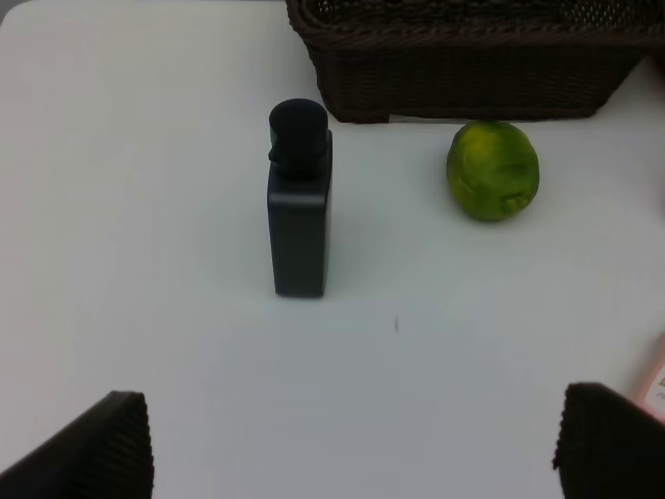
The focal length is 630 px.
Work out whether the point at (248, 455) or the point at (136, 99) is the more distant one.
Answer: The point at (136, 99).
Could you estimate how far the point at (552, 434) is from the camera?
Answer: 38 cm.
Compare the depth of the point at (147, 236) and the point at (384, 478); which is closer to the camera?
Answer: The point at (384, 478).
